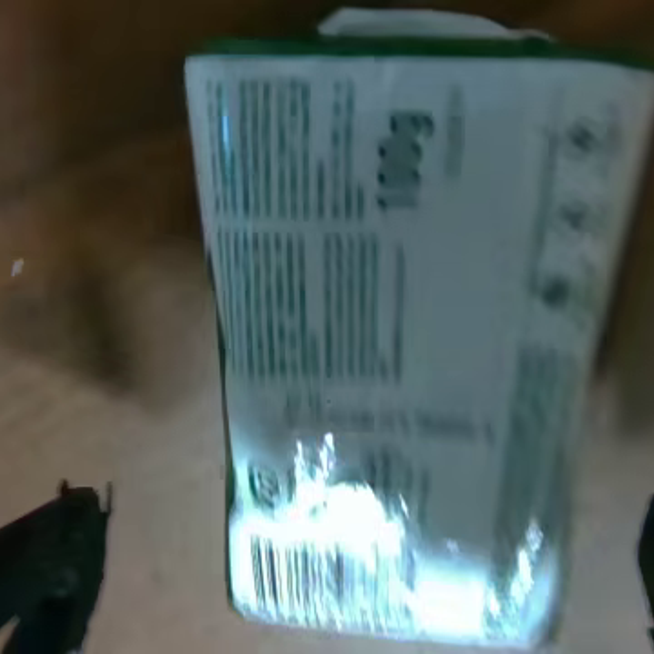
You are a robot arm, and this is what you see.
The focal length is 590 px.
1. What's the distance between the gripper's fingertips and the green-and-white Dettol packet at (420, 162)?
0.061 meters
